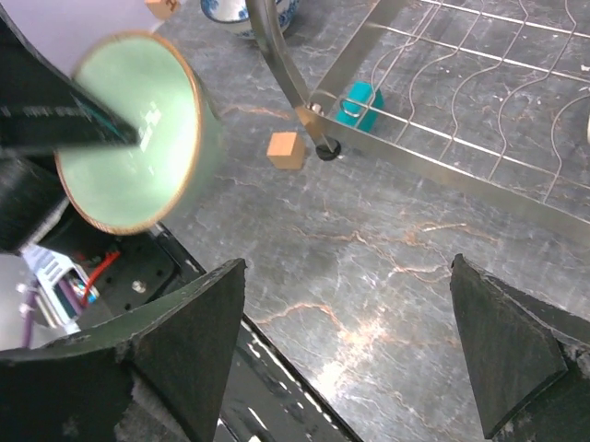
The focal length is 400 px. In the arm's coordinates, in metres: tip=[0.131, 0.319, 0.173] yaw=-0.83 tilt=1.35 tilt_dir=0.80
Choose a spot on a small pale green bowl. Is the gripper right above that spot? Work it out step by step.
Small pale green bowl: pixel (135, 184)
Going straight down, the gripper lands at: (410, 339)
Gap right in the picture ≈ -0.164 m
Gap up in the picture ≈ 0.090 m
Picture right, in the arm's axes = (cos(yaw), sin(yaw)) = (cos(-0.83), sin(-0.83)) = (0.675, -0.738)
Picture up, in the arm's axes = (-sin(yaw), cos(yaw)) = (0.738, 0.675)
Move = gap right × picture right + gap up × picture up = -0.164 × (0.675, -0.738) + 0.090 × (0.738, 0.675) = (-0.044, 0.182) m
Target = tip + move = (0.131, 0.319) + (-0.044, 0.182) = (0.087, 0.501) m
Length of the move = √((-0.044)² + 0.182²) = 0.187 m
Lined up (within 0.02 m)? 0.187 ≥ 0.02, so no
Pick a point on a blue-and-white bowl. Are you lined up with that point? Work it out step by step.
Blue-and-white bowl: pixel (238, 22)
Going straight down, the gripper lands at: (410, 339)
Gap right in the picture ≈ -0.157 m
Gap up in the picture ≈ 0.331 m
Picture right, in the arm's axes = (cos(yaw), sin(yaw)) = (cos(-0.83), sin(-0.83)) = (0.675, -0.738)
Picture up, in the arm's axes = (-sin(yaw), cos(yaw)) = (0.738, 0.675)
Move = gap right × picture right + gap up × picture up = -0.157 × (0.675, -0.738) + 0.331 × (0.738, 0.675) = (0.138, 0.339) m
Target = tip + move = (0.131, 0.319) + (0.138, 0.339) = (0.269, 0.658) m
Length of the move = √(0.138² + 0.339²) = 0.366 m
Lined up (within 0.02 m)? 0.366 ≥ 0.02, so no
